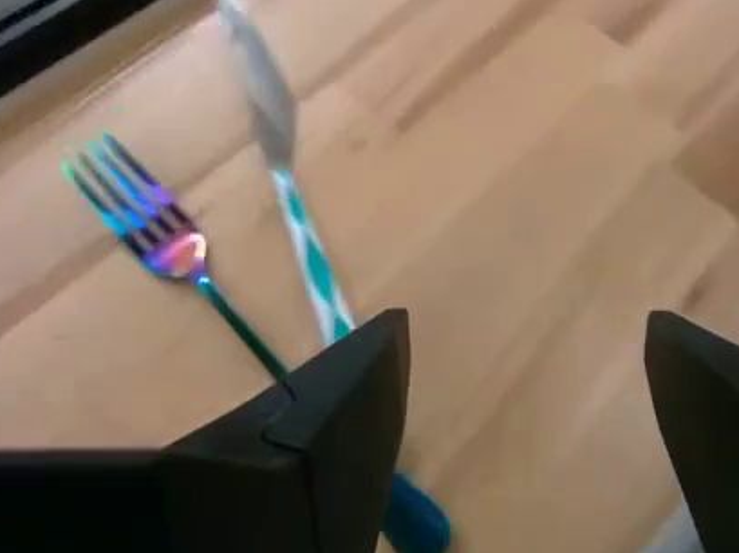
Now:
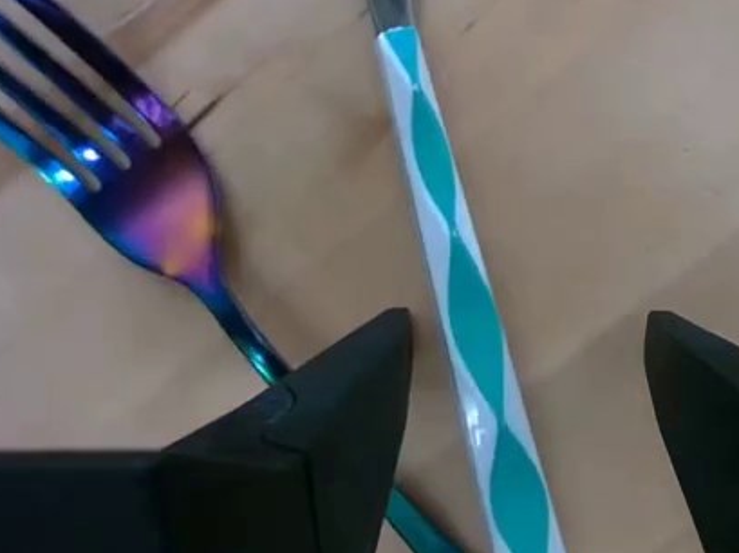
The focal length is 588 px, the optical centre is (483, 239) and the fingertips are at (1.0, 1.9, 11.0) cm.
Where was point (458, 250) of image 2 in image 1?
[312, 250]
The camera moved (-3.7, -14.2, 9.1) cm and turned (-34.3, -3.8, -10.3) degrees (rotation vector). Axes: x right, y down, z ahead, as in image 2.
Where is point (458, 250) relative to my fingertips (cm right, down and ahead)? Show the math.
Match in image 1: (312, 250)
Lens distortion: small
Without the rotation = (312, 250) rotated by (34.3, 3.8, 10.3) degrees = (361, -177)
Parallax in y = -177 − 250 = -427 px
Pixels from centre = -177 − 239 = -416 px
Depth = (focal length × move down − pixels from centre × move ahead) / parallax = (588 × (-14.2) − (-416) × 9.1) / (-427) = (-8349.6 − (-3785.6)) / (-427) = -4564 / (-427) = 10.7 cm
Right of the camera = (x − centre x) × depth / focal length = (458 − 483) × 10.7 / 588 = -0.5 cm
Down from the camera = (y − centre y) × depth / focal length = (250 − 239) × 10.7 / 588 = 0.2 cm
Offset = (right, down, depth) − fingertips = (-0.5, 0.2, 10.7) − (1.0, 1.9, 11.0) = (-1.5, -1.7, -0.3) cm
Would the fingertips close on that exact spot? maybe
